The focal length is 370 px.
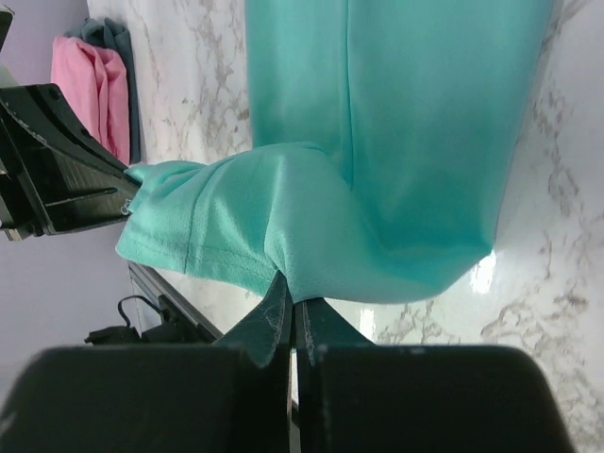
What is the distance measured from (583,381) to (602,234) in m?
0.074

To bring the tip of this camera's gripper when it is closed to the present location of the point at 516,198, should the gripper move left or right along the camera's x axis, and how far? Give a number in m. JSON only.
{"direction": "right", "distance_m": 0.108}

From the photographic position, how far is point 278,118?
0.993ft

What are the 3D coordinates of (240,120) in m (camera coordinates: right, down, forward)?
(-0.057, -0.101, 0.348)

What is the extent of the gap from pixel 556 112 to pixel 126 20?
0.546 meters

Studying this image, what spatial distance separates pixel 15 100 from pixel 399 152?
9.64 inches

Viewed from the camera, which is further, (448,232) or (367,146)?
(367,146)

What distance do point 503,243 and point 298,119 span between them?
170 mm

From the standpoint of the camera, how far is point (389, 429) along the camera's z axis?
2.9 cm

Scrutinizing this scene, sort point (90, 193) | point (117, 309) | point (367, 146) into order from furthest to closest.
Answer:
point (117, 309) → point (90, 193) → point (367, 146)

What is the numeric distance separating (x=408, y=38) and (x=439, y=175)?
7.7 cm

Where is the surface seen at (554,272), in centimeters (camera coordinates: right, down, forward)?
(12.1, 2.1, 17.4)

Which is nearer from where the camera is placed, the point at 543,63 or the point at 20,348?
the point at 543,63

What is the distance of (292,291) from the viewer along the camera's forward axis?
116mm

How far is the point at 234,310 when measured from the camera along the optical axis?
466 millimetres

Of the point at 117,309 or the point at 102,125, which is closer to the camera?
the point at 102,125

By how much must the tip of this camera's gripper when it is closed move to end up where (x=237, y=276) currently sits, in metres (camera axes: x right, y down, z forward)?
(-0.026, 0.001, 0.013)

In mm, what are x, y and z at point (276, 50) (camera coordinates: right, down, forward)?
(-19, -138, 287)

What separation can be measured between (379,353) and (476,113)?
18.3 centimetres

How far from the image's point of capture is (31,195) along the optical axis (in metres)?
0.250

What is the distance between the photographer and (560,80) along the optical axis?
155 millimetres

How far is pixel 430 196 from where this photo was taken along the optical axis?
0.210 metres

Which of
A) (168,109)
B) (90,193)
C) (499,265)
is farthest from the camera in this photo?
(168,109)

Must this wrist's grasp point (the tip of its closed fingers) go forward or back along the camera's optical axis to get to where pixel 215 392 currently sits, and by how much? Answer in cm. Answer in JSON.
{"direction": "back", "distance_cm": 11.8}

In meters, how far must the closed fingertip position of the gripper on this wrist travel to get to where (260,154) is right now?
0.063

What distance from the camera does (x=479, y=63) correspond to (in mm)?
177

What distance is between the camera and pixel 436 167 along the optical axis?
0.205 meters
